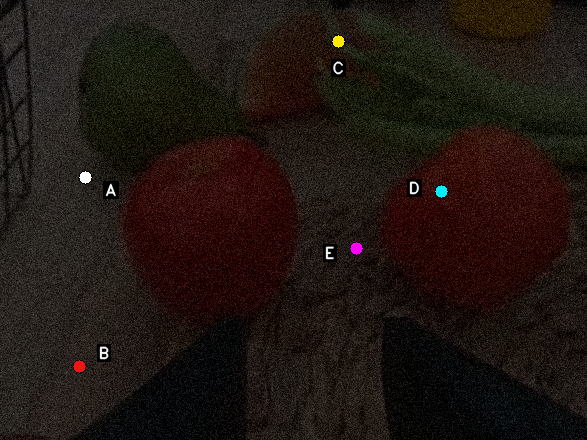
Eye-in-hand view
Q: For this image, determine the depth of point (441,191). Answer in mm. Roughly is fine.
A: about 260 millimeters
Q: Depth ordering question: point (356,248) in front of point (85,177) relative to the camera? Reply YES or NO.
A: YES
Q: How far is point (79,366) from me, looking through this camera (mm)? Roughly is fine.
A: about 271 millimeters
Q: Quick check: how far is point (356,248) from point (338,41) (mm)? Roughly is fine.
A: about 129 millimeters
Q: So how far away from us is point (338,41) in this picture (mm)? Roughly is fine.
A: about 376 millimeters
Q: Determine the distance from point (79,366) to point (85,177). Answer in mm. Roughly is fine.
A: about 136 millimeters
